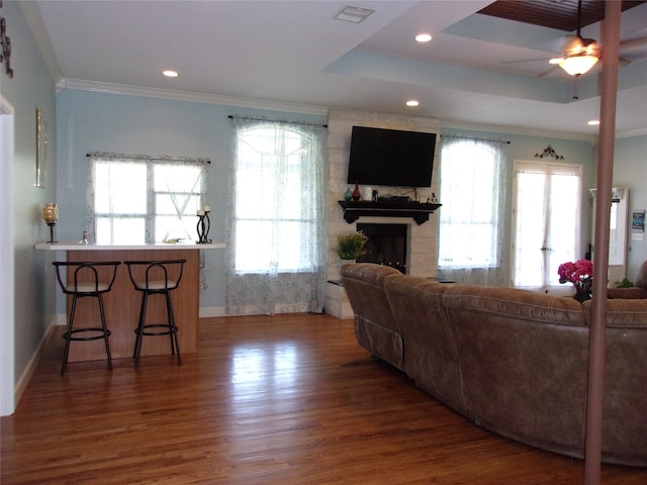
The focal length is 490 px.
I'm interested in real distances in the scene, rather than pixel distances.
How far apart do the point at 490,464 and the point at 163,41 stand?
425 centimetres

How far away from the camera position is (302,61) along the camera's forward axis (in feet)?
16.1

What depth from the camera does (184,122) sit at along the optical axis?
6.40 metres

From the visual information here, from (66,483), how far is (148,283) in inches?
85.4

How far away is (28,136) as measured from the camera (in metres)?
3.98

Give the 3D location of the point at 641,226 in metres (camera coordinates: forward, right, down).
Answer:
(8.05, 5.24, -0.26)

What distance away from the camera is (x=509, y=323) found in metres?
2.70

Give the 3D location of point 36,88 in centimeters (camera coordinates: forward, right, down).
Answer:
(443, -260, -140)

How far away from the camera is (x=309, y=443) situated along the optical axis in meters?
2.97

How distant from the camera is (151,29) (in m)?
4.17

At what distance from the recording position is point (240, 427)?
3.17m

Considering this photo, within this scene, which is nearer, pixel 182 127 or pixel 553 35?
pixel 553 35

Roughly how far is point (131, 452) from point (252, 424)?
0.75m

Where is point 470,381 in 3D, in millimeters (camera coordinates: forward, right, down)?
(3119, 939, 888)

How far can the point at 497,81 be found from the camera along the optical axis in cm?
616

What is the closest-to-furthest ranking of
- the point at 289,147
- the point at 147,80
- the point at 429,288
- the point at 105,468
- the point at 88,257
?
the point at 105,468 → the point at 429,288 → the point at 88,257 → the point at 147,80 → the point at 289,147

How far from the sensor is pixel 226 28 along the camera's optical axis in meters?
4.10

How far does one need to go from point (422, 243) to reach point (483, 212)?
4.34 ft

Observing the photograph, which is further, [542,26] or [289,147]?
[289,147]

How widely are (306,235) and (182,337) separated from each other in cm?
264

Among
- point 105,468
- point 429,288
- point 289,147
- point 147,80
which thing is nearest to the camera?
point 105,468

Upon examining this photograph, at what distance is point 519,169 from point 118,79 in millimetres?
6344

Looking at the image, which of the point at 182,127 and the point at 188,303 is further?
the point at 182,127
